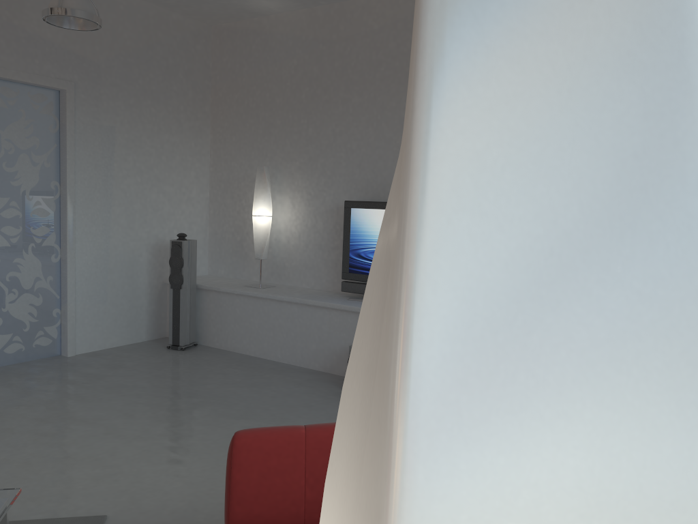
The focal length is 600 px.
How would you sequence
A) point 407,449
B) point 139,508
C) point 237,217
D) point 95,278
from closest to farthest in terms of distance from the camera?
1. point 407,449
2. point 139,508
3. point 95,278
4. point 237,217

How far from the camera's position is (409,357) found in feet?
0.93

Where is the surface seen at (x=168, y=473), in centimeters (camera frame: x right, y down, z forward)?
(-101, 117, 336)

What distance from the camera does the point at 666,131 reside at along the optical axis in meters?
0.29

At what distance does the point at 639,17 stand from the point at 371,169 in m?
5.59

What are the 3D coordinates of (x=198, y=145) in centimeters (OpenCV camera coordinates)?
(-171, -132, 686)

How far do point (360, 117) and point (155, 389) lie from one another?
122 inches

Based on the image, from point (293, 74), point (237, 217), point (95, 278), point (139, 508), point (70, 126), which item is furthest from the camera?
point (237, 217)

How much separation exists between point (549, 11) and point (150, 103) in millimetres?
6538

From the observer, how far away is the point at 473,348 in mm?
283

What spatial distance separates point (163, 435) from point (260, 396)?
101cm

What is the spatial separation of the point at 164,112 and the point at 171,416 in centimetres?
352

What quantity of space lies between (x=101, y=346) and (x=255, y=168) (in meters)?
2.44

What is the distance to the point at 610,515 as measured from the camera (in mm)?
285

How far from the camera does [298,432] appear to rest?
221 cm

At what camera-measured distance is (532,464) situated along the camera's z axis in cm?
28

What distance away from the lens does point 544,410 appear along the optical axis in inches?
11.2

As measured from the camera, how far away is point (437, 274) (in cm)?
29

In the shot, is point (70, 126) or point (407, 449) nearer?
point (407, 449)

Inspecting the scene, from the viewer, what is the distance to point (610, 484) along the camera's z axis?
0.29 meters

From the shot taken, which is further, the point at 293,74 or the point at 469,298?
the point at 293,74

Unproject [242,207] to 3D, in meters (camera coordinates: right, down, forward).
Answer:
(-1.20, -0.62, 6.78)

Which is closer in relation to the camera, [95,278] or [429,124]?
[429,124]
